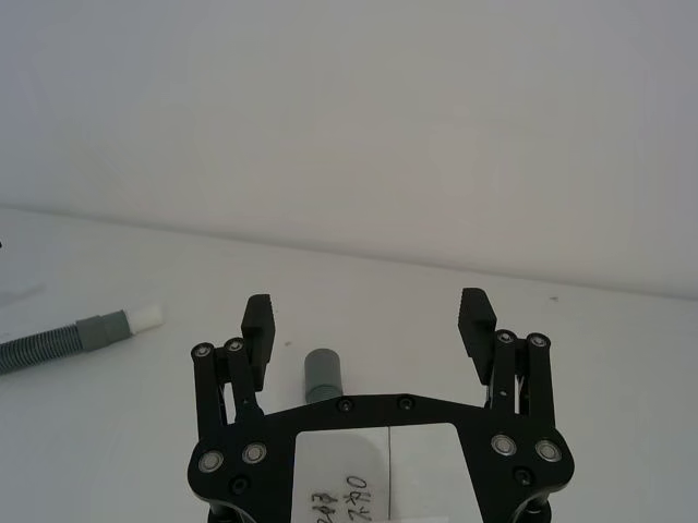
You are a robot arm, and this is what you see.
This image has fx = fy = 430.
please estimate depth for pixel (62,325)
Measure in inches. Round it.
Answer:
15
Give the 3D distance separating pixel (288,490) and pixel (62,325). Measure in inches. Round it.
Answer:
14
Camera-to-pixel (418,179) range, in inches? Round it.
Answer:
17
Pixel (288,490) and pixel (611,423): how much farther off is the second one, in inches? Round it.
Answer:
9
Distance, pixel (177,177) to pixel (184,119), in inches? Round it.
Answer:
3
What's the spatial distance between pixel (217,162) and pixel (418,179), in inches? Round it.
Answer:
9
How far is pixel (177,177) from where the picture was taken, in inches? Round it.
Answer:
19
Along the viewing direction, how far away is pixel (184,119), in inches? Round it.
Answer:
18
